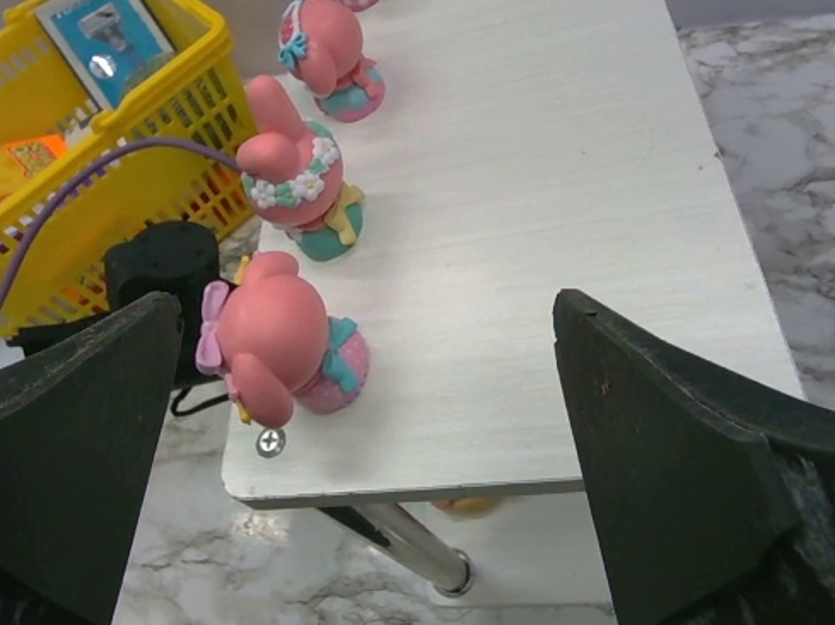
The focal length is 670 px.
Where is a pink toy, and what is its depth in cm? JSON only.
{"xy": [280, 354], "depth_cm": 21.2}
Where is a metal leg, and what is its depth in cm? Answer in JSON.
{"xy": [388, 528], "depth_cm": 33.5}
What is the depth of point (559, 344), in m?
0.146
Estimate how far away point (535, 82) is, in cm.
31.4
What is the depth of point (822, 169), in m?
0.624
